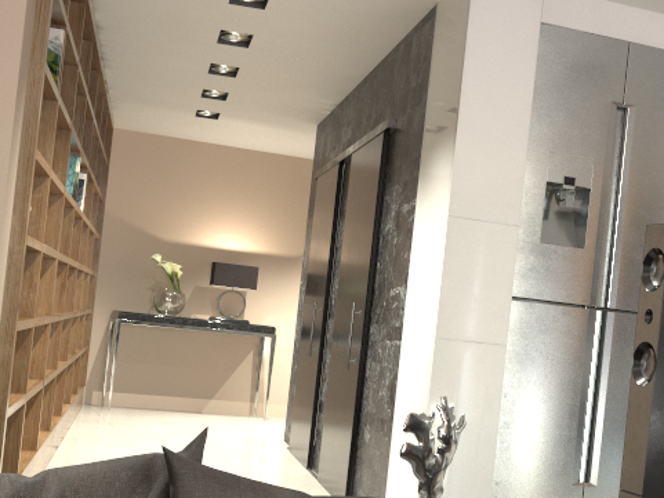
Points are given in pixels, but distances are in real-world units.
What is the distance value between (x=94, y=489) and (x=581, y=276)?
3.80m

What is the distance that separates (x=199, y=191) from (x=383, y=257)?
5431mm

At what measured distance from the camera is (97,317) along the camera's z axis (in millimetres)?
11195

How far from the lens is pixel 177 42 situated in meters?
7.28

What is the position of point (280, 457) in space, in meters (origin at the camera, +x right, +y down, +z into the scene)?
(-0.35, 1.45, 8.43)

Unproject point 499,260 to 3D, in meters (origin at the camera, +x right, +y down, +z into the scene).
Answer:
(0.70, 0.05, 5.08)

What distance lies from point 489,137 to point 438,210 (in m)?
0.38

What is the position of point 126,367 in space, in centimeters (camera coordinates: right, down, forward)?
(-185, 109, 1126)

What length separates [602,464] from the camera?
17.1ft

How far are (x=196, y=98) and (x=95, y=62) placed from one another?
1414 mm

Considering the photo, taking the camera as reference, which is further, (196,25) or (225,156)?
(225,156)

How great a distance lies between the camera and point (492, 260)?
5.08 meters

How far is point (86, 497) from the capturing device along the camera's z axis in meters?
1.66

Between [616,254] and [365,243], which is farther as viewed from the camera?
[365,243]

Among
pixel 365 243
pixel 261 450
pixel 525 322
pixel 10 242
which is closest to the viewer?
pixel 10 242

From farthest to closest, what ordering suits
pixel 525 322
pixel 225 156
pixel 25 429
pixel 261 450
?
pixel 225 156
pixel 261 450
pixel 25 429
pixel 525 322

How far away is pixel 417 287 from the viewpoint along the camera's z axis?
5414mm

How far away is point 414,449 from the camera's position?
8.32 feet

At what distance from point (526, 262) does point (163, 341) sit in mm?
6710

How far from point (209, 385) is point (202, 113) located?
2820mm

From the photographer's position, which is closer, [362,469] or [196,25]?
[362,469]

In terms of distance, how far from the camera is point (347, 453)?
6.46m

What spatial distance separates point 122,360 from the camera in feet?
36.9
